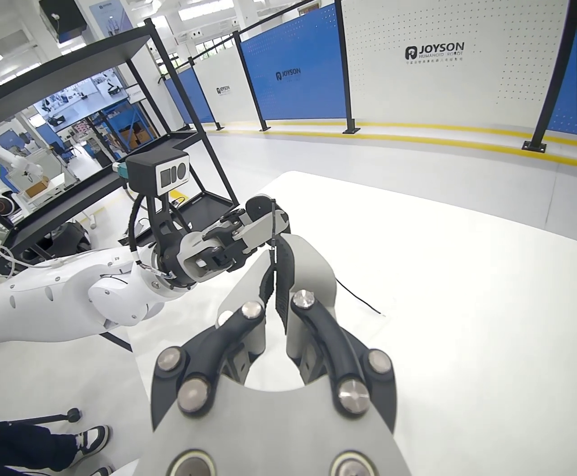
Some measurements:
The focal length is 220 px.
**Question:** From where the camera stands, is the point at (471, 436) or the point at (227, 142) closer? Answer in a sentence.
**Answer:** That would be the point at (471, 436).

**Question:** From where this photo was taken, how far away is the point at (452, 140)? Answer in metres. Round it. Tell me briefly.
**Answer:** About 1.7 m from the camera.

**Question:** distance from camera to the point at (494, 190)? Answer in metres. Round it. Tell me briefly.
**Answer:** Approximately 1.2 m.

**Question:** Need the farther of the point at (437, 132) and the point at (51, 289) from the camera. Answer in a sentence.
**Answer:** The point at (437, 132) is the farther one.

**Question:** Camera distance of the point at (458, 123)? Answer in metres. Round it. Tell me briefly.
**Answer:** Around 1.7 m.

